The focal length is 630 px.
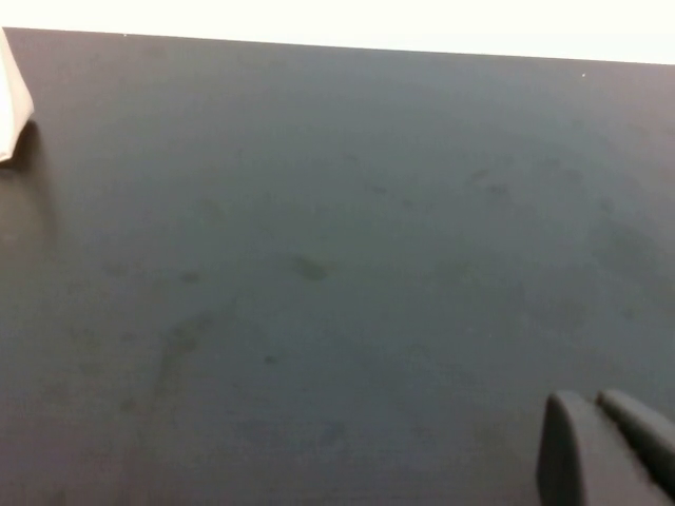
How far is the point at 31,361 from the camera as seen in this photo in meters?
0.27

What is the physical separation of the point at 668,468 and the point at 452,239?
280mm

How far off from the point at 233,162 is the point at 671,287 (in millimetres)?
266

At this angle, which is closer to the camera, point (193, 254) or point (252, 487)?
point (252, 487)

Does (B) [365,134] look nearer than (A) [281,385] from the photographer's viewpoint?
No

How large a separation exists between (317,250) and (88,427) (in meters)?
0.15

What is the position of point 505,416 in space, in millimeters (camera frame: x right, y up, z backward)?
(77, -69, -279)

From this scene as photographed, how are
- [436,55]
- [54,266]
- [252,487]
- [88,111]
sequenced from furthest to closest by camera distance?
[436,55] > [88,111] > [54,266] > [252,487]

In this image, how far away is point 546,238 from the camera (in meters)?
0.38

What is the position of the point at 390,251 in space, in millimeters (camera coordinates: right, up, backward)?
(35, 5, -352)

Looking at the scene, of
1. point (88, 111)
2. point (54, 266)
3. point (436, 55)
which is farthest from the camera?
point (436, 55)

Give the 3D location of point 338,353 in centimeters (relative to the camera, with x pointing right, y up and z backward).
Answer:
(0.4, -4.3, -29.3)

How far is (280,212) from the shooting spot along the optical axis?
36.6 centimetres

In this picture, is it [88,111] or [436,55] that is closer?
[88,111]

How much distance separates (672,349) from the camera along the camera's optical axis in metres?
0.32

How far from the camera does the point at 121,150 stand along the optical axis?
393 mm

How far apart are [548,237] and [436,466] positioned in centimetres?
17.9

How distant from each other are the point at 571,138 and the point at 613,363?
219mm

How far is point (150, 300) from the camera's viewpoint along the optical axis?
0.30 meters

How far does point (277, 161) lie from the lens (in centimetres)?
40.5

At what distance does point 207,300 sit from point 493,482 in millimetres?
151

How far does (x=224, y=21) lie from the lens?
562 millimetres

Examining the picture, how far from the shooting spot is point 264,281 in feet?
1.06
